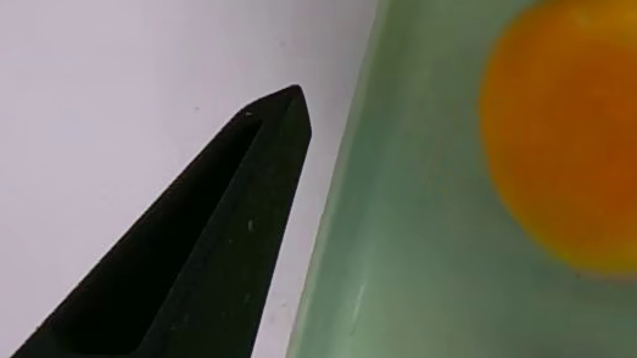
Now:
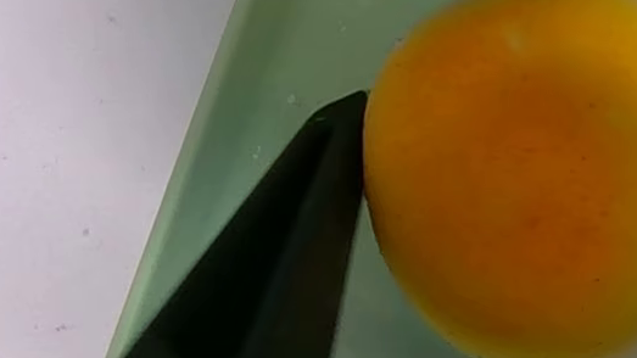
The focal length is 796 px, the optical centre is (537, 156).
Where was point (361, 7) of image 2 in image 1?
[473, 12]
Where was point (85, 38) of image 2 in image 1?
[265, 58]
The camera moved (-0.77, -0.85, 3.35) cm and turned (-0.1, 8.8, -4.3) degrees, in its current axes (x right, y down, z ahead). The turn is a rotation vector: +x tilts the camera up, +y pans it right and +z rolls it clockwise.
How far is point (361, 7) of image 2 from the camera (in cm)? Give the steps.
Same point in image 1: (473, 12)
Lens distortion: small
With the camera's turn undone = (473, 12) rotated by (0.1, -8.8, 4.3) degrees = (359, -2)
Parallax in y = -2 − 7 = -9 px, too small to triangulate
Depth by eye ≈ 15.2 cm
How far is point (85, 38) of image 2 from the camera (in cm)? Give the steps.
Same point in image 1: (265, 58)
Lens distortion: small
With the camera's turn undone = (265, 58) rotated by (0.1, -8.8, 4.3) degrees = (129, 24)
Parallax in x = 129 − 85 = 44 px
Pixels from centre = 129 − 537 = -408 px
Depth = (focal length × move right − pixels from centre × move ahead) ÷ parallax = (796 × (-0.77) − (-408) × 3.35) ÷ 44 = (-612.92 − (-1366.8)) ÷ 44 = 753.88 ÷ 44 = 17.1 cm
